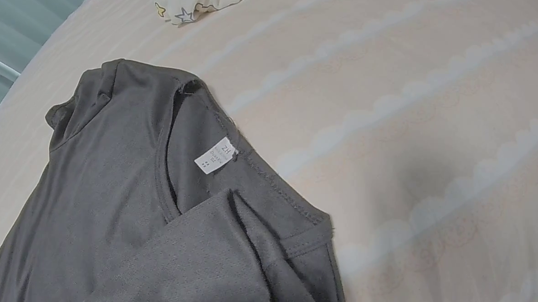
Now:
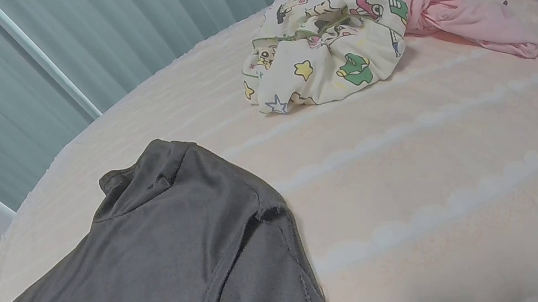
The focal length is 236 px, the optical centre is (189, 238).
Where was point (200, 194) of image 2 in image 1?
[136, 94]
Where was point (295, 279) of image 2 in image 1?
[214, 121]
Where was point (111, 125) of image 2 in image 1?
[36, 77]
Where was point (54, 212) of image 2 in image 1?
[5, 172]
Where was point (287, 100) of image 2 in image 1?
[192, 10]
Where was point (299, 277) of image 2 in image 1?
[216, 119]
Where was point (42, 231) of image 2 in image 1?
[0, 193]
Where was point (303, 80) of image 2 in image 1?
out of view
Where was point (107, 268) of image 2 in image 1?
[74, 177]
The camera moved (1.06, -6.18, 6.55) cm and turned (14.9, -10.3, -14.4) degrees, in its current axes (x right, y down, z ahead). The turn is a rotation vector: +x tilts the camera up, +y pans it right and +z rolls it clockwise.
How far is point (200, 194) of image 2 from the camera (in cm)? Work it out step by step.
Match in image 1: (136, 94)
Lens distortion: too large to triangulate
Estimated depth ≈ 22.7 cm
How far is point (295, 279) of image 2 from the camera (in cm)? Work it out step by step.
Match in image 1: (214, 121)
Lens distortion: too large to triangulate
Estimated depth ≈ 13.5 cm
